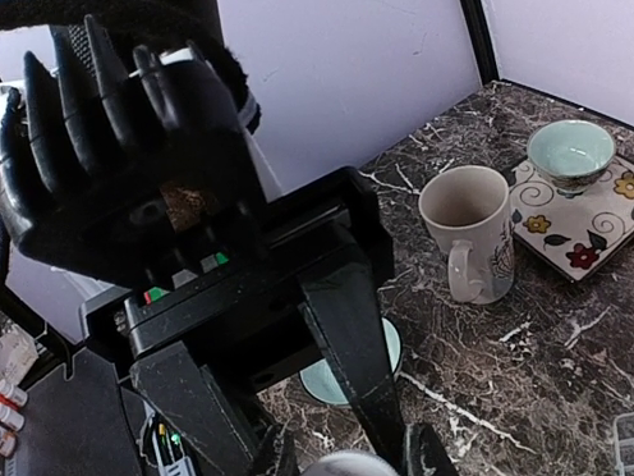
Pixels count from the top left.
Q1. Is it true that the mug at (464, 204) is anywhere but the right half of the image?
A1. no

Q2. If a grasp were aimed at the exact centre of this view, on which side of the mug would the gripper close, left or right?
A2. left

